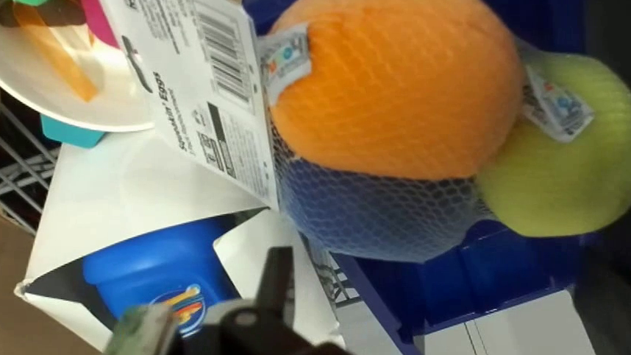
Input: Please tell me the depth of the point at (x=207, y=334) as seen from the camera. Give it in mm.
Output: About 116 mm.
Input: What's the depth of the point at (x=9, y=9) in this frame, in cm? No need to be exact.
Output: I'd estimate 29 cm.
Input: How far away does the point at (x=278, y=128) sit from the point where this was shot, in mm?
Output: 180 mm, roughly.
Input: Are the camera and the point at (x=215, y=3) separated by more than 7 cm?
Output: Yes
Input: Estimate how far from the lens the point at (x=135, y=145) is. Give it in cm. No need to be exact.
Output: Estimated at 30 cm.
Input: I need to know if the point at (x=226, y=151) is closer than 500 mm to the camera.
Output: Yes
